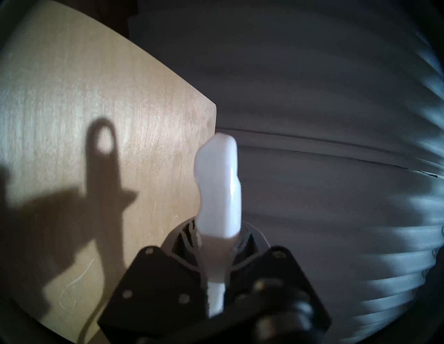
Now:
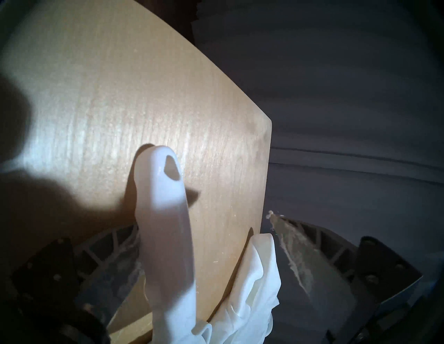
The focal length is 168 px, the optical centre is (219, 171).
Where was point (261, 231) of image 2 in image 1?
hidden
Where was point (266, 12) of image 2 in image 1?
out of view
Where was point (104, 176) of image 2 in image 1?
moved
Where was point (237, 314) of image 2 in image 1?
hidden
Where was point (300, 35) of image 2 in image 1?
[252, 12]
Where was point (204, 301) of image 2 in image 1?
hidden
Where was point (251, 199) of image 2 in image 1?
[195, 191]
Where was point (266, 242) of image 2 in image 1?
hidden
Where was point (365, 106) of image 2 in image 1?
[309, 90]
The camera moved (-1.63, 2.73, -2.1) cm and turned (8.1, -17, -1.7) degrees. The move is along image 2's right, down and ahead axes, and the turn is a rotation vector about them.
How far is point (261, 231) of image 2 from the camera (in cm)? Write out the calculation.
Match in image 1: hidden, so can't triangulate
Estimated depth ≈ 102.1 cm
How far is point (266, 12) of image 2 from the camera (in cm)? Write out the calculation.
Match in image 1: out of view, so can't triangulate
Estimated depth ≈ 85.6 cm
